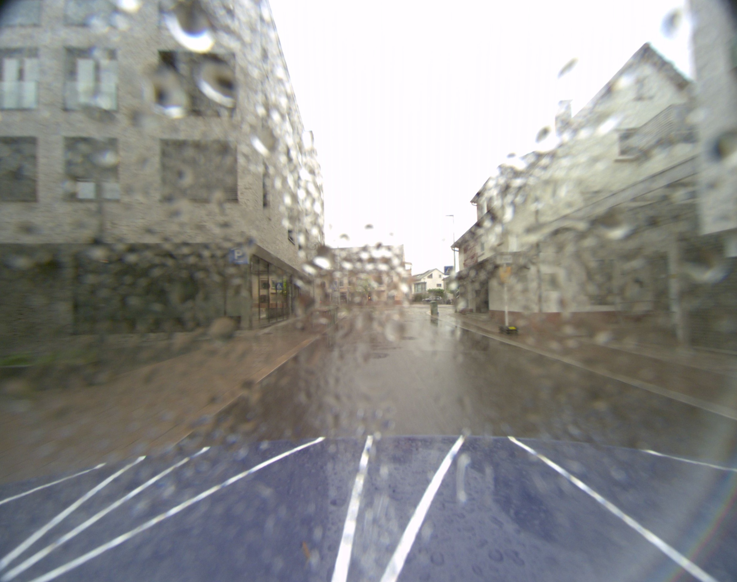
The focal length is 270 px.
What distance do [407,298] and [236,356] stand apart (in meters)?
50.4

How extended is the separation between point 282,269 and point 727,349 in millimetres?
18961

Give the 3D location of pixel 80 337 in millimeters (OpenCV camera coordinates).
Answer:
(-12379, 2014, 11869)

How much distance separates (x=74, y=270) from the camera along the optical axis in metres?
12.0

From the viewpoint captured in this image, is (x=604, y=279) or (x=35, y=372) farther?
(x=604, y=279)

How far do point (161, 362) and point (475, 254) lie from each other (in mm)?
17037

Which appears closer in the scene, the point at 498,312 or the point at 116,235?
the point at 116,235

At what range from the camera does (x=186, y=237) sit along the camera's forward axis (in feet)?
33.5

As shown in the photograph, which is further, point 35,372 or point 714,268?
point 714,268

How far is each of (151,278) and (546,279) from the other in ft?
75.5

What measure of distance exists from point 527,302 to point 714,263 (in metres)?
4.96

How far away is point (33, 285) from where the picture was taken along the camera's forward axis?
11854 mm

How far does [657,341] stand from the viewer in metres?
8.94

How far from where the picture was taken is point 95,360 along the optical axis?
16.0 ft

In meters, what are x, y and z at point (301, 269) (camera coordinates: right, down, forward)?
(-4.82, -1.52, 19.86)

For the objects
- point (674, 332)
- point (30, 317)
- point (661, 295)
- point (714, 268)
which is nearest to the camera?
point (714, 268)

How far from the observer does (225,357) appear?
26.0 feet

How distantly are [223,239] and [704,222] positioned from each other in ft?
42.2

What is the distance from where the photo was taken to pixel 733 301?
7508mm

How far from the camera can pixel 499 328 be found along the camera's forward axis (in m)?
12.8

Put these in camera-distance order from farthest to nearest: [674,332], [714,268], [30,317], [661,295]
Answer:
1. [30,317]
2. [661,295]
3. [674,332]
4. [714,268]

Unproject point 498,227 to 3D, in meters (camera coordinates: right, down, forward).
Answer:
(6.71, -3.27, 14.12)

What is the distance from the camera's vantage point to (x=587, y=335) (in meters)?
9.60
